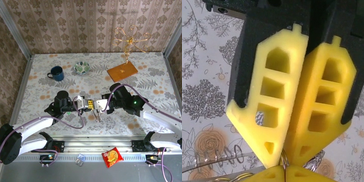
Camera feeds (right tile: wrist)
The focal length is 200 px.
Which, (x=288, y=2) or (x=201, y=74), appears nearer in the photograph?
(x=288, y=2)

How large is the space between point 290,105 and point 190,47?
0.251 meters

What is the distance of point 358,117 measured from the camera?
411 mm

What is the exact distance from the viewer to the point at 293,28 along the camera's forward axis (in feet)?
0.269

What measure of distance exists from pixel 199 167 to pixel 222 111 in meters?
0.078

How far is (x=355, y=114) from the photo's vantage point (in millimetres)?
412

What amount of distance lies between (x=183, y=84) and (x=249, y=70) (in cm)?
22.0

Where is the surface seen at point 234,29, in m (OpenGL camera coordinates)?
(-0.063, 0.101, -0.338)

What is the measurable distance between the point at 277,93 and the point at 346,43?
0.038 m

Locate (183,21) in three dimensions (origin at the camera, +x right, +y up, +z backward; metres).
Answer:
(-0.131, 0.101, -0.300)

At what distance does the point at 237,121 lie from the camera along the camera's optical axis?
83 mm

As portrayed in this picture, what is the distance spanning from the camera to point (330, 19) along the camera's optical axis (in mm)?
85

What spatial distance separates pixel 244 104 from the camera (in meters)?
0.082

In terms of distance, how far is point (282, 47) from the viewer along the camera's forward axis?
81mm

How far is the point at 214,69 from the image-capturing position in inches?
11.74

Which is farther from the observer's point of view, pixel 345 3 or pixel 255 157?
pixel 255 157

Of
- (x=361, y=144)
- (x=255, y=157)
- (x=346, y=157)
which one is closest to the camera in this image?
(x=255, y=157)

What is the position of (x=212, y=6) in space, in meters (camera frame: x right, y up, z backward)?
(-0.031, 0.044, -0.107)

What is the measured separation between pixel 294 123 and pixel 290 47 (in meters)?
0.036

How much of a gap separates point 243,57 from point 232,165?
0.222 m

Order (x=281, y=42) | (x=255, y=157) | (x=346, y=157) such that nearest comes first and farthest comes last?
(x=281, y=42) → (x=255, y=157) → (x=346, y=157)

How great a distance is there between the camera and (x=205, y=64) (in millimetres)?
294
